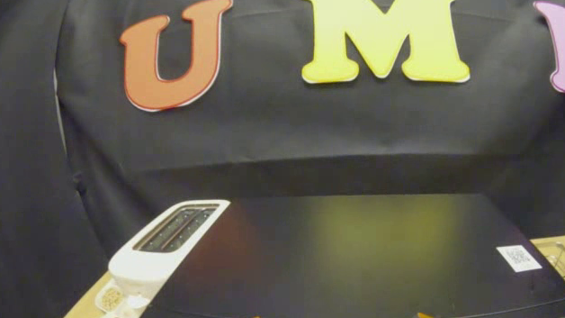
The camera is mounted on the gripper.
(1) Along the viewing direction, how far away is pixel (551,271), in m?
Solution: 0.129 metres from the camera.
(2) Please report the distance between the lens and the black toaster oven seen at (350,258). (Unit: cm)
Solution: Roughly 20.8 centimetres.
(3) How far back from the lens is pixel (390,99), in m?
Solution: Maybe 0.539 metres.
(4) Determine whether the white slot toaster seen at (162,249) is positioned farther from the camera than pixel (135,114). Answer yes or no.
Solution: No.
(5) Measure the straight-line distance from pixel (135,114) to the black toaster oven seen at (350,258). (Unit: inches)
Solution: roughly 24.8 inches
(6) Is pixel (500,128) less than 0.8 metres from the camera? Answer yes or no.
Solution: Yes.
